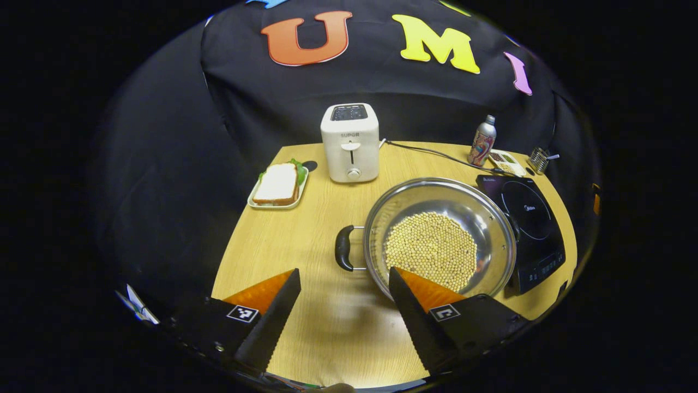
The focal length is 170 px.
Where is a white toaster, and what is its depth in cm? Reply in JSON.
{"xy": [350, 120], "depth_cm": 33.2}
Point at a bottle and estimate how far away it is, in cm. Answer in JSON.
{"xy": [486, 134], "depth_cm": 34.5}
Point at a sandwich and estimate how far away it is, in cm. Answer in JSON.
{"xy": [282, 178], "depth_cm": 39.4}
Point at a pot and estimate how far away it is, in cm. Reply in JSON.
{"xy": [439, 195], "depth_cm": 31.1}
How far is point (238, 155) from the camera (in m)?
0.609
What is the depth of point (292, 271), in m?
0.134
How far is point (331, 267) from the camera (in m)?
0.271
